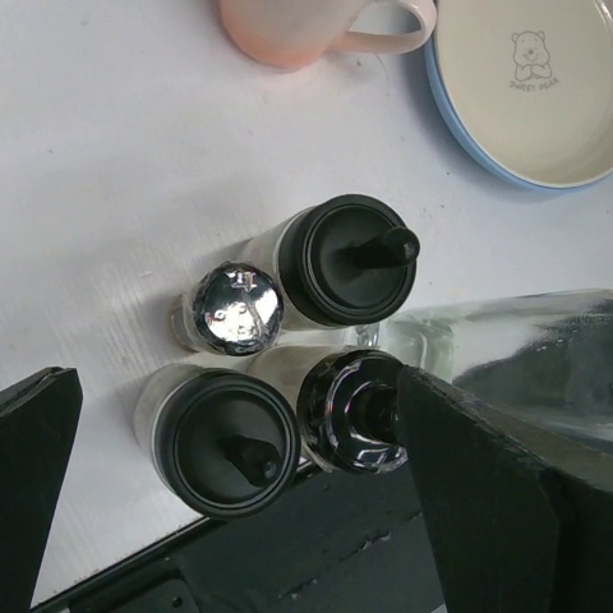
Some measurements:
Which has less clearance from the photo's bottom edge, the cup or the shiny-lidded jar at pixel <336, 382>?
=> The shiny-lidded jar.
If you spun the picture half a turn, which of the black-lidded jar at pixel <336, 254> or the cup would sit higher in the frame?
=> The black-lidded jar.
